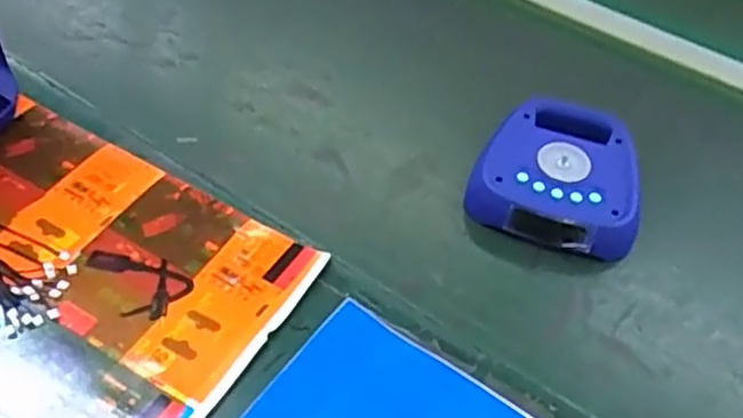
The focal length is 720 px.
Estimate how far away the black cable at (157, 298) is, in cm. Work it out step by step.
Opposite edges: (86, 265), (191, 280)
Real size ≈ 9.4 cm
Size in pixels = √((191 - 86)² + (280 - 265)²) = 106 px
Depth = focal length × real size / size in pixels = 720 × 9.4 / 106 = 63.8 cm
